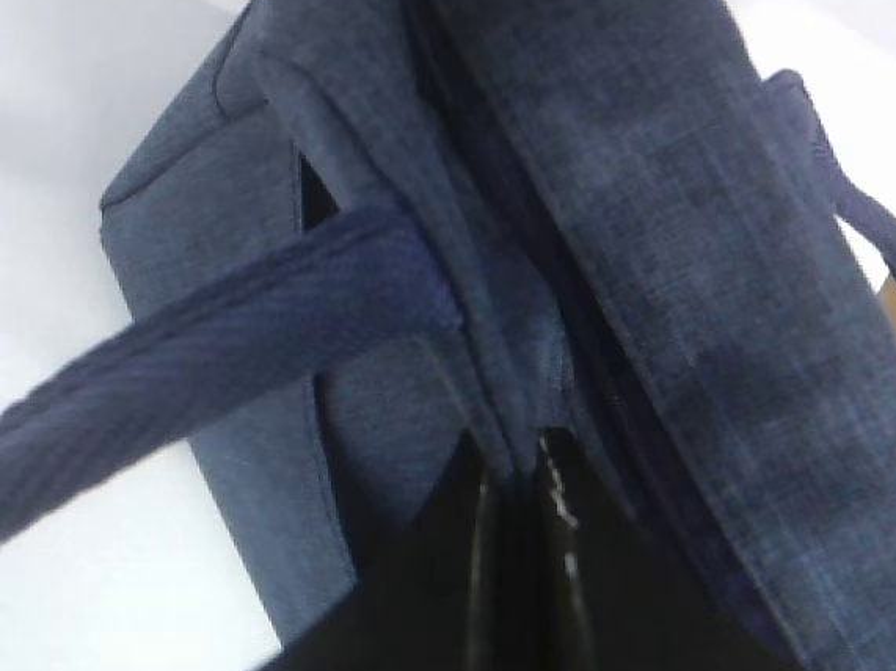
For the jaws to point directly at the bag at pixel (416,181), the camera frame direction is up.
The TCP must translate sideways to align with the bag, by 1.4 centimeters left.
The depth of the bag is 9.9 centimeters.
